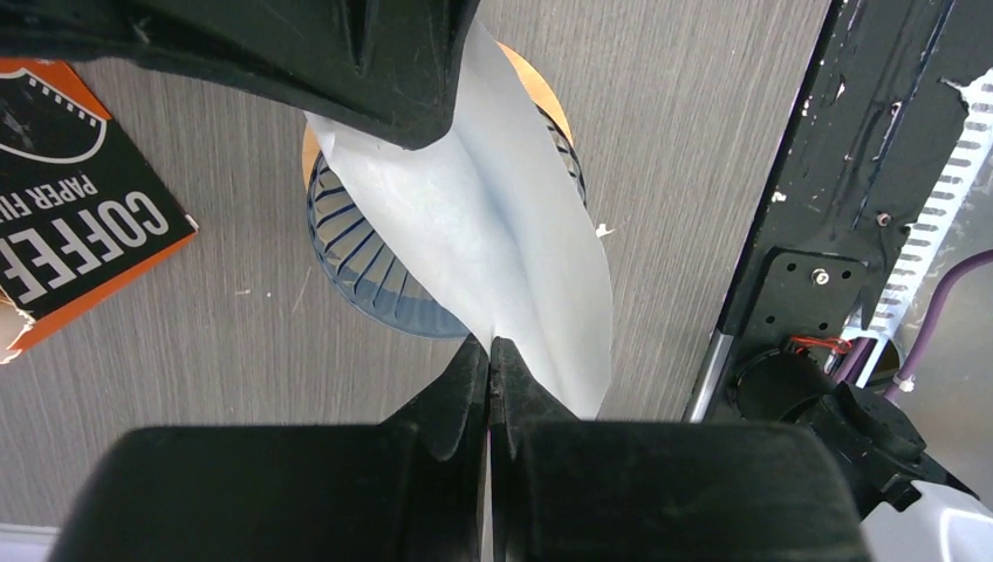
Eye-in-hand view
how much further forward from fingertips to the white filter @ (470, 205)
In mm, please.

~22 millimetres

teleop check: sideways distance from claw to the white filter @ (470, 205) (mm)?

5 millimetres to the left

